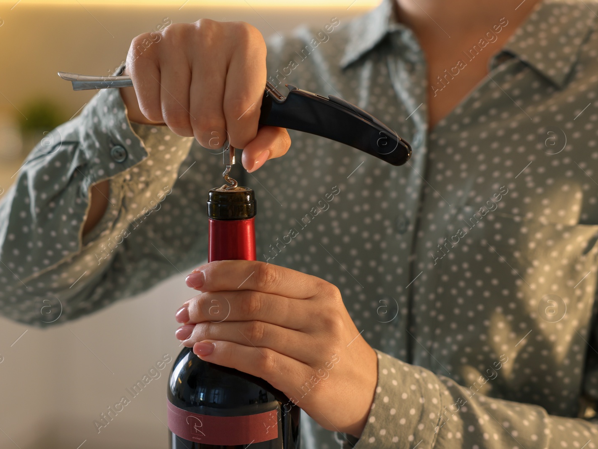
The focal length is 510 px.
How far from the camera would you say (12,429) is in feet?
4.68

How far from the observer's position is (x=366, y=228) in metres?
0.66

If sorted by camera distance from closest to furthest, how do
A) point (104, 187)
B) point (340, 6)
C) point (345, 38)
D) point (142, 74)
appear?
point (142, 74) < point (104, 187) < point (345, 38) < point (340, 6)

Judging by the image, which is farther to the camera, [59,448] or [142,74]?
[59,448]

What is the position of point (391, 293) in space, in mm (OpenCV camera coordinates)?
(117, 87, 643)

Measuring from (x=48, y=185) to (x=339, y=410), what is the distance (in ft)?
1.31

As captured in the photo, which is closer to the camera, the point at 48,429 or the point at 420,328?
the point at 420,328

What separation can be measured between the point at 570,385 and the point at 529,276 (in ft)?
0.44

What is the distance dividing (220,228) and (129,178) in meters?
0.23

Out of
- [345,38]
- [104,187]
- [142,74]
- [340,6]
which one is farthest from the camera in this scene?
[340,6]

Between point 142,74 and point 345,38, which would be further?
point 345,38

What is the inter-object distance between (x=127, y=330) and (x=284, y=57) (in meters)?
1.08

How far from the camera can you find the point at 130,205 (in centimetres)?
55

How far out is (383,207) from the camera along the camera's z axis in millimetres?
652

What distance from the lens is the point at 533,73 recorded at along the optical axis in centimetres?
62

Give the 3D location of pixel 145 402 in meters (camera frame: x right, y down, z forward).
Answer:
(-0.47, 0.54, 1.55)

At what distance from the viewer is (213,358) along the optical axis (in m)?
0.36

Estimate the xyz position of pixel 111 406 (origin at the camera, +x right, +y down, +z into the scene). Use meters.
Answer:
(-0.57, 0.55, 1.55)

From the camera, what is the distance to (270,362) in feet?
1.19

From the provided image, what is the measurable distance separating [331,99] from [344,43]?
45 cm

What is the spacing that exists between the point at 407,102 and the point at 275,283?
0.38 metres

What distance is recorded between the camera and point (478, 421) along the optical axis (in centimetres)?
49

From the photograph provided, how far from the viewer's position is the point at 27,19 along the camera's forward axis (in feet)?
5.02
